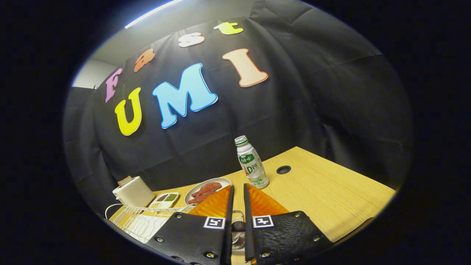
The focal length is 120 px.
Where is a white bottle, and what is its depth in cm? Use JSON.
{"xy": [252, 163], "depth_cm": 32.1}
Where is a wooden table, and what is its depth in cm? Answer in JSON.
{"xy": [330, 198], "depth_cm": 17.7}
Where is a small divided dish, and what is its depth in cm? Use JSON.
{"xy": [164, 199], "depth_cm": 42.1}
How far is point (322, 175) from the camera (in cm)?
27.1
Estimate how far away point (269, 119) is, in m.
0.578
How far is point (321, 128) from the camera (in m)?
0.583
